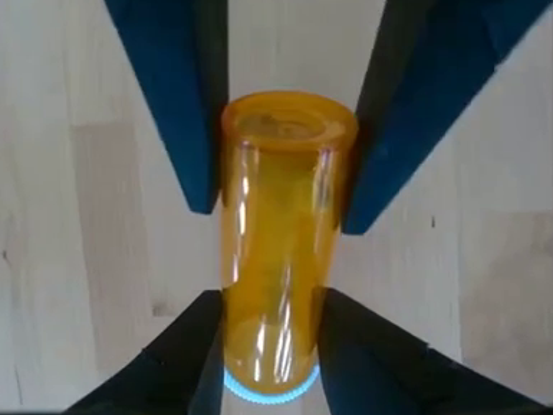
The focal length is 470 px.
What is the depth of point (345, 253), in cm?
27.0
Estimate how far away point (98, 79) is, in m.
0.300
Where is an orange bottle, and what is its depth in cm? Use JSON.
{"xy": [289, 128], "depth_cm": 7.7}
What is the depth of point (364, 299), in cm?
27.0
